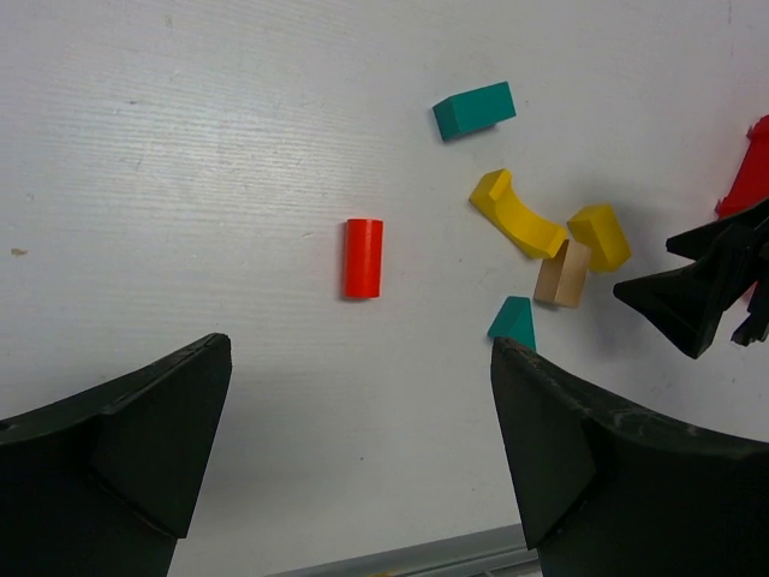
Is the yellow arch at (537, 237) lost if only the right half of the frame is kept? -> No
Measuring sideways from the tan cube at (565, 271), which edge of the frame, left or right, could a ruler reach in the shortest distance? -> Right
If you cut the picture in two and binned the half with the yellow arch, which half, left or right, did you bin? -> Right
